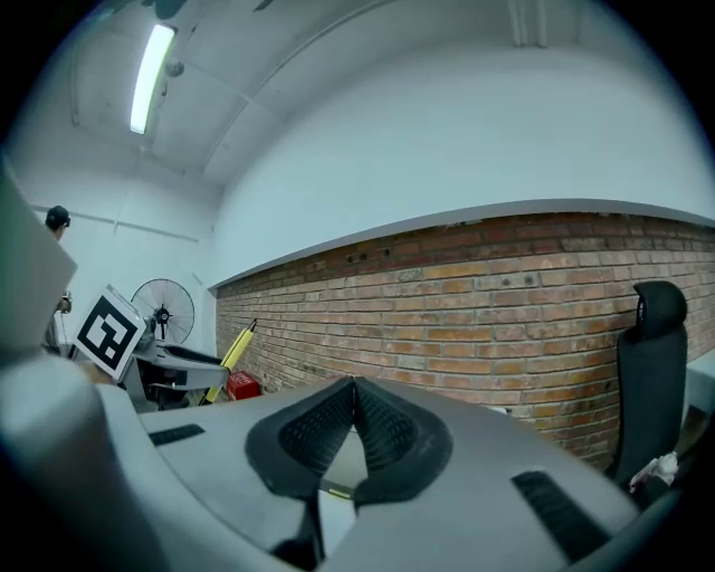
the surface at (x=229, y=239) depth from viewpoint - 54.3 inches.
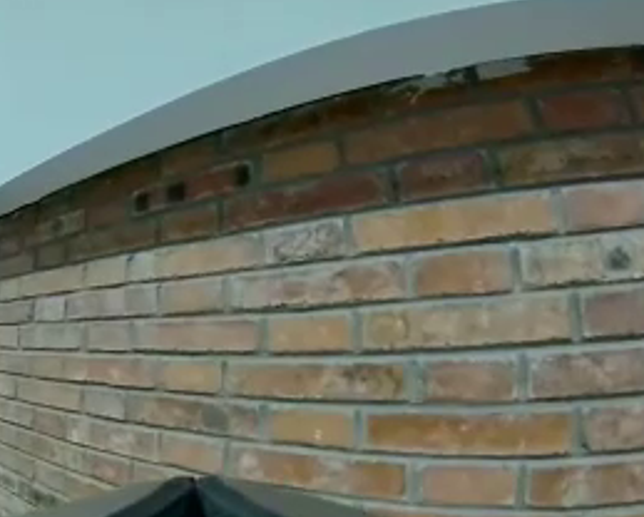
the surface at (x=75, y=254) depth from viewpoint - 23.3 inches.
